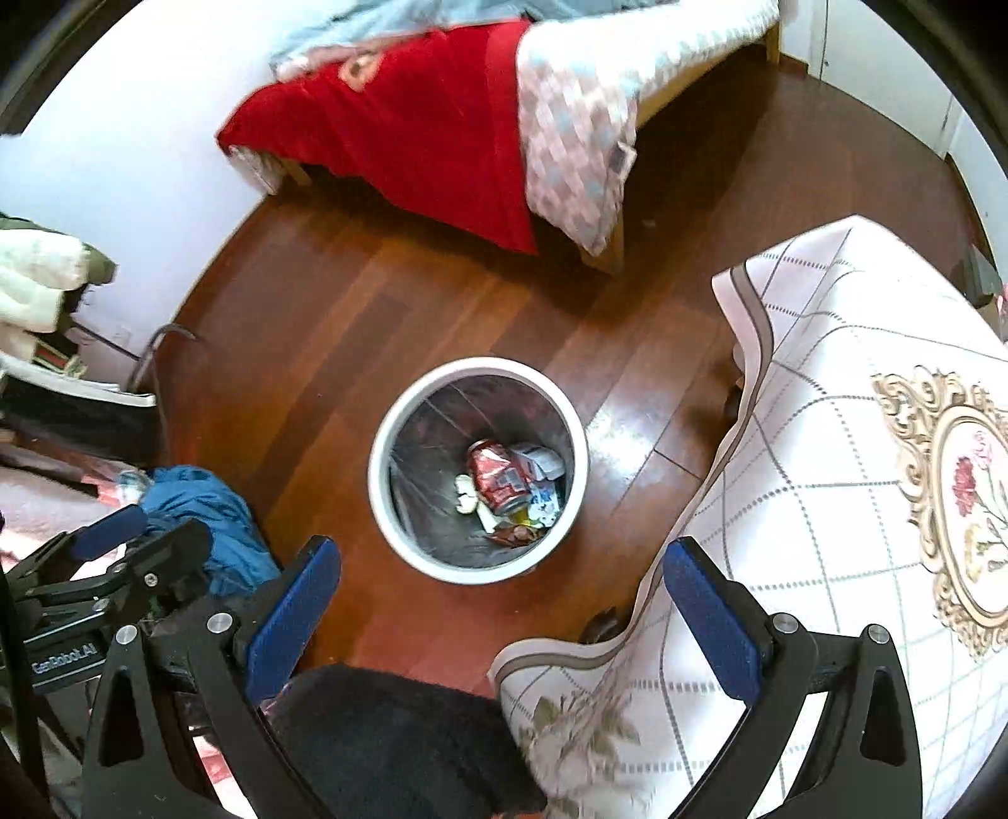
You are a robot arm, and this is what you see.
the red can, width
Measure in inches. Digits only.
2.7
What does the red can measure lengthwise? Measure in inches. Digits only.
4.5
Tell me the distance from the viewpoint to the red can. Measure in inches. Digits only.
21.9
